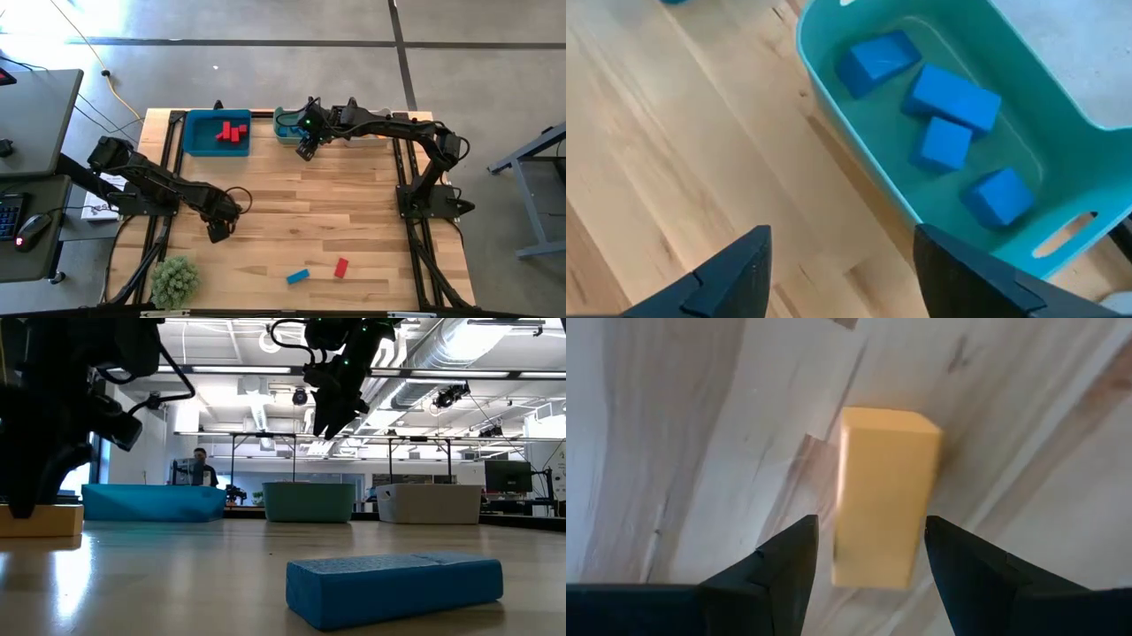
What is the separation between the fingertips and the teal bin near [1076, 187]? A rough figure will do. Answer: 9 inches.
